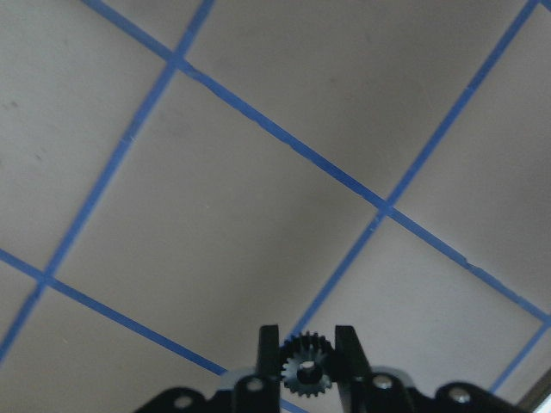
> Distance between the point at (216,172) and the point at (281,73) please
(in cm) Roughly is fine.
around 11 centimetres
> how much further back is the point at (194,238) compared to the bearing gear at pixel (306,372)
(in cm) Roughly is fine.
around 24 centimetres
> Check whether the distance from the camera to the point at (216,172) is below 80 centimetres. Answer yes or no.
yes
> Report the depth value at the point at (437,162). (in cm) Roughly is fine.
around 39 centimetres
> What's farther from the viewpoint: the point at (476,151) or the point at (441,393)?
the point at (476,151)
